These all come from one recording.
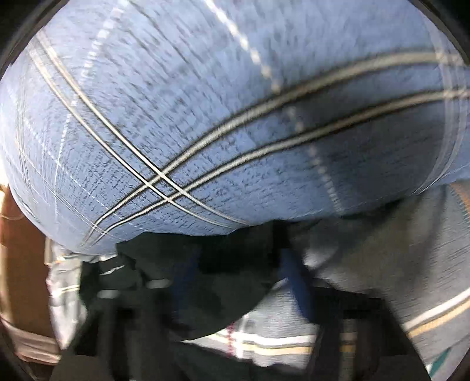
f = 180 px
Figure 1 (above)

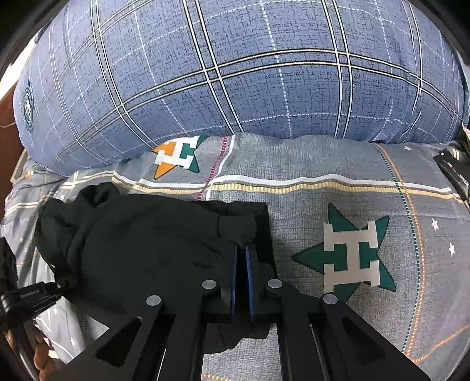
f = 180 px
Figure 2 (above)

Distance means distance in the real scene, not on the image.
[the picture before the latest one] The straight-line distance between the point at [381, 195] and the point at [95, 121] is 14.6 centimeters.
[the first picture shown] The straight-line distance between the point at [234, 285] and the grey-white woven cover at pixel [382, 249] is 11.4 centimeters.
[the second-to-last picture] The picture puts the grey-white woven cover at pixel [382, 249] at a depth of 9.4 centimeters.
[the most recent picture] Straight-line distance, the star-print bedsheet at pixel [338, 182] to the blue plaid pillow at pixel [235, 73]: 16.7 centimeters.
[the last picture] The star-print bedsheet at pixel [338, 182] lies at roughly 16.5 centimeters from the camera.
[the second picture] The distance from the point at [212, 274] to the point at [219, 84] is 20.3 centimeters.
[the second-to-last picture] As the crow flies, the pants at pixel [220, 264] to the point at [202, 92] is 12.0 centimeters.
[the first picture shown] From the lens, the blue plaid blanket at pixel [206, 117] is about 5.1 centimeters away.
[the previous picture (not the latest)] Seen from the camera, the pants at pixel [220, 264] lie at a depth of 13.3 centimeters.
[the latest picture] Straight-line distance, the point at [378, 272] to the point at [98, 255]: 26.9 centimeters.
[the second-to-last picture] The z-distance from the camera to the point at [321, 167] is 6.5 centimeters.
